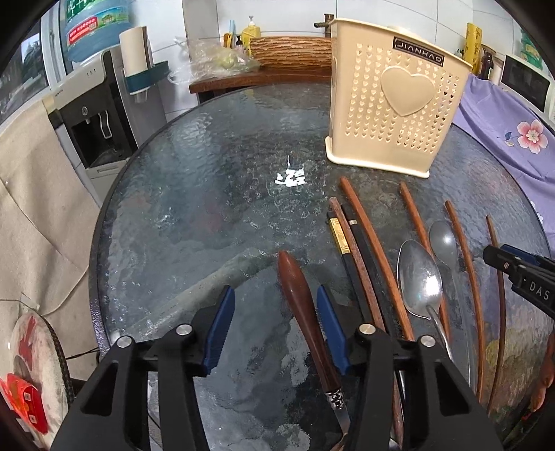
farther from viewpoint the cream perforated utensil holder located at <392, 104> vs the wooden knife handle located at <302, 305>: cream perforated utensil holder
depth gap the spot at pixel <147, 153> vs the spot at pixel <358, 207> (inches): 3.8
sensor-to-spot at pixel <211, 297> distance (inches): 5.4
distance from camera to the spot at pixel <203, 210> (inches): 7.3
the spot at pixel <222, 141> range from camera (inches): 10.4
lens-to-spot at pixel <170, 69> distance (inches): 21.2
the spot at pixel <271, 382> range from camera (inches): 4.0
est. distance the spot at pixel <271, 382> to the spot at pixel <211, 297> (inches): 2.7
